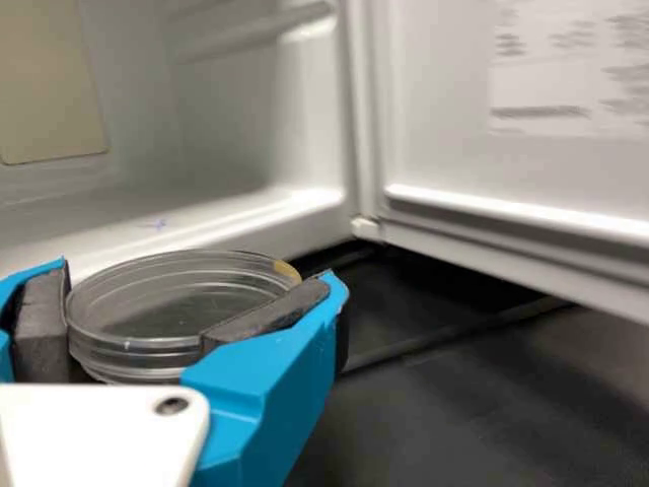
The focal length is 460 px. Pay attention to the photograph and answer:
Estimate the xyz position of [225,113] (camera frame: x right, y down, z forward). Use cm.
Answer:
(-9.7, -12.8, 46.2)

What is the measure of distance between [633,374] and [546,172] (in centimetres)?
11.4

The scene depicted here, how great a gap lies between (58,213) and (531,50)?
1.237ft

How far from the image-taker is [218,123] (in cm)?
47.7

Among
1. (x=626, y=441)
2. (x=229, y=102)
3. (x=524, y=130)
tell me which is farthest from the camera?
(x=229, y=102)

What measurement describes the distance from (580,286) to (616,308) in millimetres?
18

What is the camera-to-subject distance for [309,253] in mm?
358

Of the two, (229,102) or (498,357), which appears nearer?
(498,357)

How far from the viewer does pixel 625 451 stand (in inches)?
7.46

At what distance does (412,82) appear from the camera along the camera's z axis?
29.3cm

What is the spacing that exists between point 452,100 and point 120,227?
24.1 cm

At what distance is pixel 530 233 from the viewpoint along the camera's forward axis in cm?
24.4

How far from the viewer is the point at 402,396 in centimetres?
23.9

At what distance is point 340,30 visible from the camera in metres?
0.33

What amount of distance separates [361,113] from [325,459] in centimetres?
23.8

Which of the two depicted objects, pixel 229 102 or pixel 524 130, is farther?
pixel 229 102

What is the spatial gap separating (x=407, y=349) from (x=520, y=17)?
7.41 inches

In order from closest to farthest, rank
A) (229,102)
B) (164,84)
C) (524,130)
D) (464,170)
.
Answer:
(524,130) → (464,170) → (229,102) → (164,84)

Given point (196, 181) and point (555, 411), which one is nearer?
point (555, 411)

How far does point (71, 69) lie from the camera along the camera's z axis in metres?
0.46

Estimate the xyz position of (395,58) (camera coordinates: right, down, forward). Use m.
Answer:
(0.049, -0.119, 0.300)

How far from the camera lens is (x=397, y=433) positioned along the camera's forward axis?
0.21 m

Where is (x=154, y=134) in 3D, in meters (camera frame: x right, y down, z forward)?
(-0.192, -0.121, 0.528)
